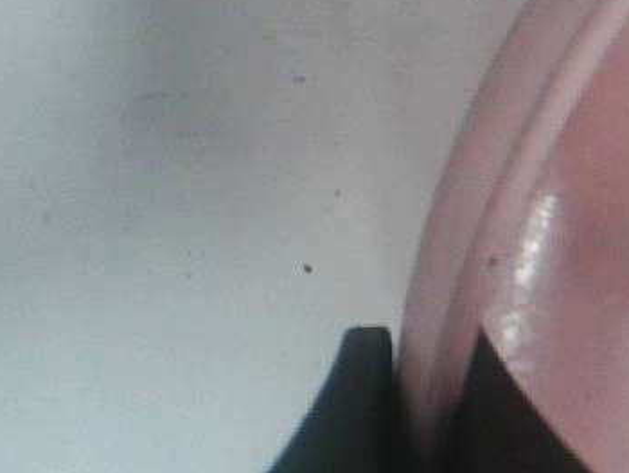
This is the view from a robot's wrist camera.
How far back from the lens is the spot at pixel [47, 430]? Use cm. 18.6 centimetres
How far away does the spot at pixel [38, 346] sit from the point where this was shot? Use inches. 7.0 inches
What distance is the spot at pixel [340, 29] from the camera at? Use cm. 17.9 centimetres
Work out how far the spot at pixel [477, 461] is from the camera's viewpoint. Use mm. 85 millimetres
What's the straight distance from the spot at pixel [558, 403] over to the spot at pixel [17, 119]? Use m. 0.103 metres
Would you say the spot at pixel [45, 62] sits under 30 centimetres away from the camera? yes
